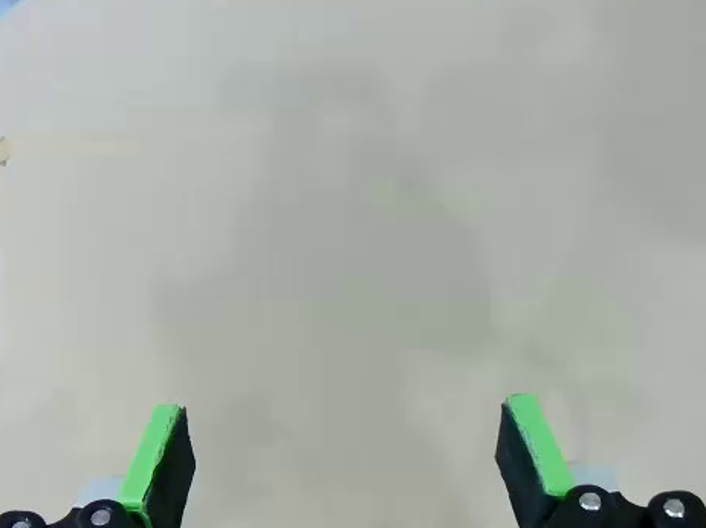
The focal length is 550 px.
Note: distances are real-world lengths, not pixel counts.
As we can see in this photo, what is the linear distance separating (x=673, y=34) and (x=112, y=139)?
31.6 centimetres

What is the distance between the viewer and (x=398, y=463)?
0.803 ft

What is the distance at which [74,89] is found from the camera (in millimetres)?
284

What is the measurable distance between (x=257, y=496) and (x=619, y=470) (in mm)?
176

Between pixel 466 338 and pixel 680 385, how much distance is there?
0.113 metres

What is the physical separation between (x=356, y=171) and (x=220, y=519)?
0.184 metres

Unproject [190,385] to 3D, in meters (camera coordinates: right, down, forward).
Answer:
(-0.079, 0.059, 0.258)

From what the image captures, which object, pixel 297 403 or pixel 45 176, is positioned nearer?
pixel 297 403

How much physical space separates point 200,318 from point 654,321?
0.724 feet

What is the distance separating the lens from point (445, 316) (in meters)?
0.250

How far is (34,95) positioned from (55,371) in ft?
0.542

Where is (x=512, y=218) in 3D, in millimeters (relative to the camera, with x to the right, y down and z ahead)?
(75, -21, 252)

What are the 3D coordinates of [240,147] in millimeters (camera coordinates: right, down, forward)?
(-56, -58, 269)

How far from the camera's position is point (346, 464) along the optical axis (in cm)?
24.7

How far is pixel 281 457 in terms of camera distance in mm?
250

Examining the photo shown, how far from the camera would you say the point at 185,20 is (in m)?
0.281

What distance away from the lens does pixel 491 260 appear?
0.824 ft

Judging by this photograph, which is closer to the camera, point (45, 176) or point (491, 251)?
point (491, 251)

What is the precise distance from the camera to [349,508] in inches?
9.62

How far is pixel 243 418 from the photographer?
25.4 cm

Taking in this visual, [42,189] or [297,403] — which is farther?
[42,189]
